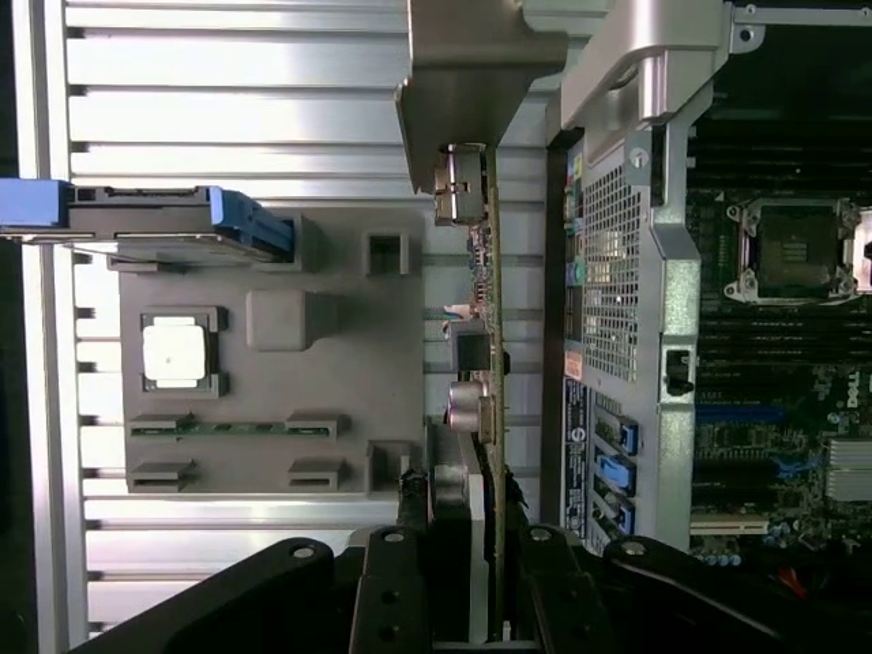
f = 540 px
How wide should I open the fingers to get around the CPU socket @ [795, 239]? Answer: 8.3 centimetres
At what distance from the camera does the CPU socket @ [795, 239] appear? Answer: 37.9 centimetres
